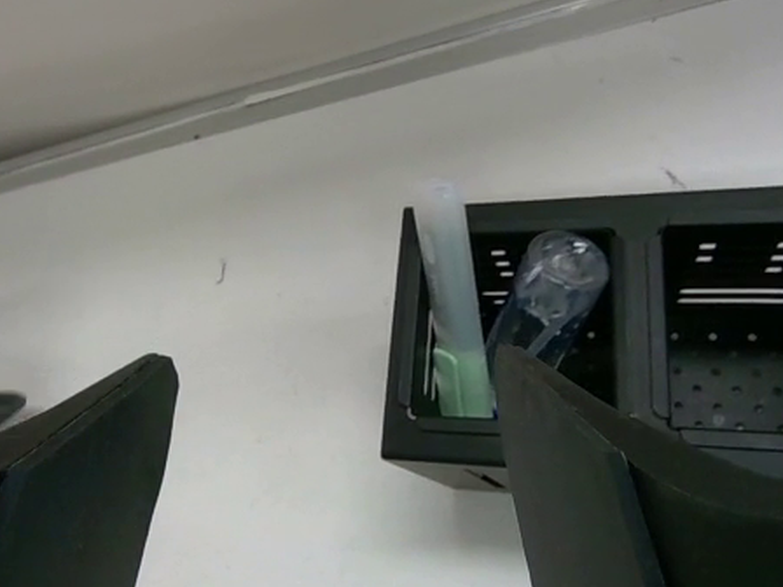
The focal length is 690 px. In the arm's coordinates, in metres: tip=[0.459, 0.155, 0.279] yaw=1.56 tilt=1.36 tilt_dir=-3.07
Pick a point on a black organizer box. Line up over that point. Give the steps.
Black organizer box: pixel (748, 329)
Spot straight below the gripper: (461, 472)
Offset right in the picture ≈ 0.125 m
Offset up in the picture ≈ 0.075 m
Picture right, in the arm's axes = (cos(yaw), sin(yaw)) = (cos(1.56), sin(1.56)) = (0.011, 1.000)
Picture up, in the arm's axes = (-sin(yaw), cos(yaw)) = (-1.000, 0.011)
Move = offset right × picture right + offset up × picture up = 0.125 × (0.011, 1.000) + 0.075 × (-1.000, 0.011) = (-0.074, 0.126) m
Target = tip + move = (0.459, 0.155) + (-0.074, 0.126) = (0.385, 0.281) m
Length of the move = √((-0.074)² + 0.126²) = 0.146 m
Lined up before the move (within 0.02 m)? 0.146 ≥ 0.02, so no
